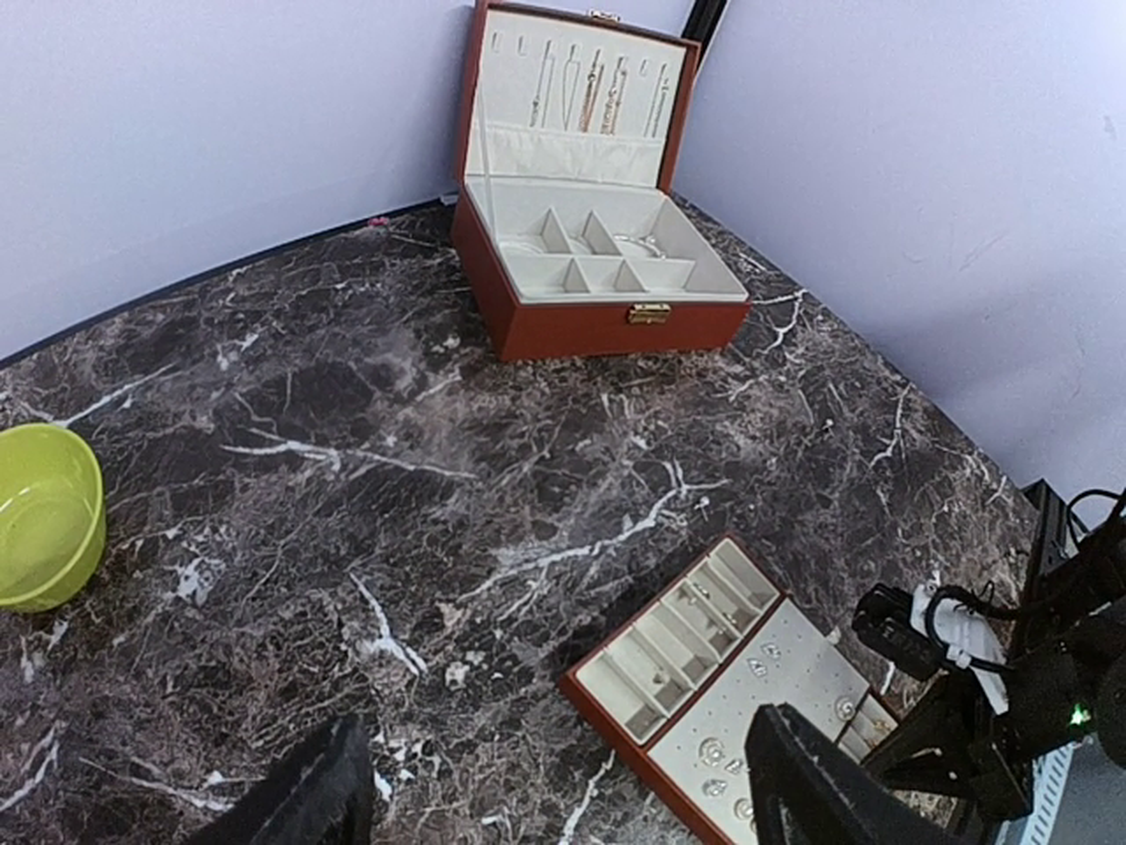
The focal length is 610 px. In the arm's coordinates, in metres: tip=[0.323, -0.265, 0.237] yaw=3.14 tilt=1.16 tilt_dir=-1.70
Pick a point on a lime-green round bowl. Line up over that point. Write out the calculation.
Lime-green round bowl: at (53, 506)
Going straight down, the gripper lands at: (436, 820)
Error right in the image ≈ -0.254 m
Error up in the image ≈ 0.127 m
Image right, in the arm's axes = (cos(yaw), sin(yaw)) = (cos(3.14), sin(3.14)) = (-1.000, 0.002)
Image up, in the arm's axes = (-sin(yaw), cos(yaw)) = (-0.002, -1.000)
Move = error right · image right + error up · image up = -0.254 · (-1.000, 0.002) + 0.127 · (-0.002, -1.000) = (0.254, -0.128) m
Goal = tip + move = (0.323, -0.265) + (0.254, -0.128) = (0.577, -0.393) m
Length of the move = √(0.254² + (-0.128)²) = 0.284 m
Lined up before the move (within 0.02 m)? 0.284 ≥ 0.02, so no
